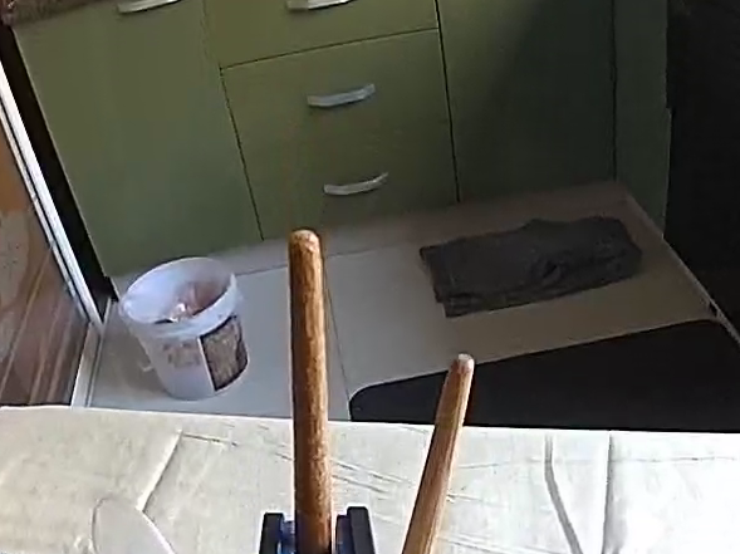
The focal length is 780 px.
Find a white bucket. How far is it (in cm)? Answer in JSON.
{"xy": [184, 331], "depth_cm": 147.5}
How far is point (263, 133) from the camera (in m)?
1.64
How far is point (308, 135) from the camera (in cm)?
165.1
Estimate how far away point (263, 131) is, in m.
1.64
